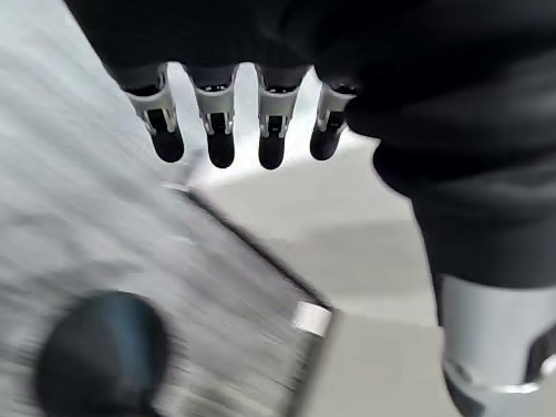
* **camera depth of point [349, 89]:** 75 millimeters.
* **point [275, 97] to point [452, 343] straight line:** 127 millimeters.
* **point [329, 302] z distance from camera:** 921 millimeters.
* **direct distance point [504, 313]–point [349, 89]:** 68 millimeters.
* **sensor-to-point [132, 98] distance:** 151 millimeters.
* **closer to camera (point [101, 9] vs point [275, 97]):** Point [101, 9].
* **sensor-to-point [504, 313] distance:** 87 millimeters.
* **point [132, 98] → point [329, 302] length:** 851 millimeters.
